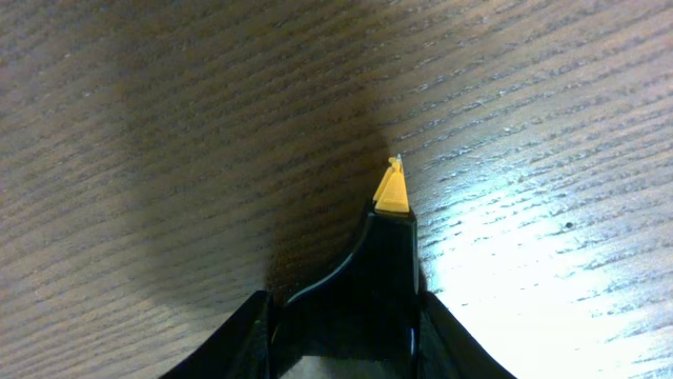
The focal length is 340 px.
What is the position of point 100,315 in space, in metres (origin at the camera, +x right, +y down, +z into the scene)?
(-0.073, 0.038, 0.103)

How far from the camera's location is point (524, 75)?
0.077 m

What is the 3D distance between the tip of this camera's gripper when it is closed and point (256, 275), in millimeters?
25

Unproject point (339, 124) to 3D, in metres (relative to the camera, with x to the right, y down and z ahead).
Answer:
(0.000, -0.016, 0.083)

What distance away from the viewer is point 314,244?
0.303 ft

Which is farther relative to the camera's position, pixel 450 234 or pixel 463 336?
pixel 450 234

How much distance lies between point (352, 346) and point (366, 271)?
0.77 inches

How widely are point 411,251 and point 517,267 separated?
0.114 ft

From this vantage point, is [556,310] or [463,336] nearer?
[463,336]

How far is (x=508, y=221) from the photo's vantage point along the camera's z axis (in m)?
0.088

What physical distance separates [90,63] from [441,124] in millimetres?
86

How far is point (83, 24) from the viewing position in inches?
3.13

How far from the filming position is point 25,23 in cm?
8.0

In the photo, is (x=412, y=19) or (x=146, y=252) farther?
(x=146, y=252)

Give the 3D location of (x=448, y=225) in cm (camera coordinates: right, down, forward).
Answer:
(2.8, 0.9, 8.9)

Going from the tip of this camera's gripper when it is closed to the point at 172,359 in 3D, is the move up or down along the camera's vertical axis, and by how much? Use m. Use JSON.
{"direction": "down", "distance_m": 0.020}

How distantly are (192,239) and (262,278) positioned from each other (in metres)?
0.022

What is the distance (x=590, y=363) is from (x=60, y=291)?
15.9cm

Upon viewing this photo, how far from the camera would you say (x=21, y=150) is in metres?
0.089

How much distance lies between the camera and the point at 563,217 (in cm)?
8.6

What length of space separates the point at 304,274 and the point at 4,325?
9.8 centimetres

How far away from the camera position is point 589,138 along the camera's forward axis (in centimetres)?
8.1

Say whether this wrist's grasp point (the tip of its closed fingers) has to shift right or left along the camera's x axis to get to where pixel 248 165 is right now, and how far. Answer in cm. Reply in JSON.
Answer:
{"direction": "left", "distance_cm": 2.2}

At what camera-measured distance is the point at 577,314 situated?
9.4cm

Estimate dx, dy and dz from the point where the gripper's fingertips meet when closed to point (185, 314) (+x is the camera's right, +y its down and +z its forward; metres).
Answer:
(-0.045, 0.003, 0.006)
